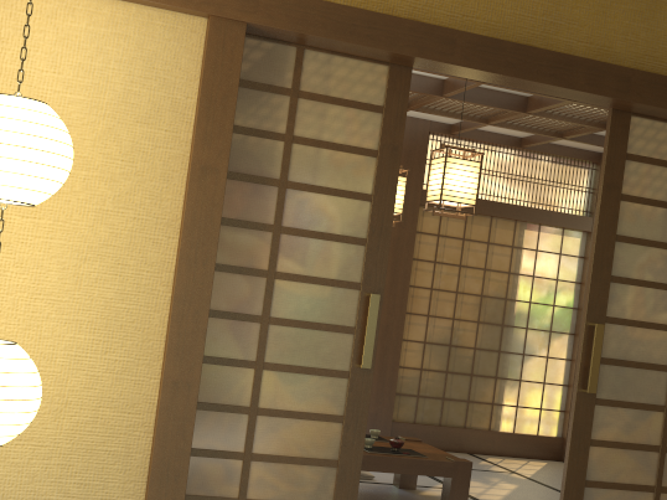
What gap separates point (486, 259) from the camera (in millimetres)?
10297

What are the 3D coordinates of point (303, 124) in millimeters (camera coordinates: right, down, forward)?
(-119, -495, 4384)

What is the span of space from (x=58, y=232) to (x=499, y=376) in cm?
695

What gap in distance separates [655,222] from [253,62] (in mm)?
1913

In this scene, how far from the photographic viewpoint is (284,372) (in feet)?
14.3

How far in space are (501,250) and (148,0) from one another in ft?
22.2

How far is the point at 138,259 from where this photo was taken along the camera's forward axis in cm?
407

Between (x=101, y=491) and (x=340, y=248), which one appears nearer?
(x=101, y=491)

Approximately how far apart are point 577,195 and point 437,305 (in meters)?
1.79

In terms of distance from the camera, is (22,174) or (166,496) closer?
(22,174)

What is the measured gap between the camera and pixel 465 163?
19.9 ft

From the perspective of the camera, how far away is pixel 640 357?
4820mm

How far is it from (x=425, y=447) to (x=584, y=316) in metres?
2.87

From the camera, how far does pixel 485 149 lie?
33.8 ft

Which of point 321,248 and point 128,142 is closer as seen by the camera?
point 128,142

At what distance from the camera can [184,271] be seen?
406 cm

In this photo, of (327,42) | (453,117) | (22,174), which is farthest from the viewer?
(453,117)

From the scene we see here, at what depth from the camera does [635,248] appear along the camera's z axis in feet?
15.8

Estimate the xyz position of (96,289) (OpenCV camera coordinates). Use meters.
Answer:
(-0.86, 0.15, 4.02)

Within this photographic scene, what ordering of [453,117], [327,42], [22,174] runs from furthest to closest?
[453,117] → [327,42] → [22,174]

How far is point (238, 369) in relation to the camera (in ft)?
14.1

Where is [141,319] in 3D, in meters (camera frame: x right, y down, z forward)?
(-0.70, 0.26, 4.06)

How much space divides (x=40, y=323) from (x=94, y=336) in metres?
0.20
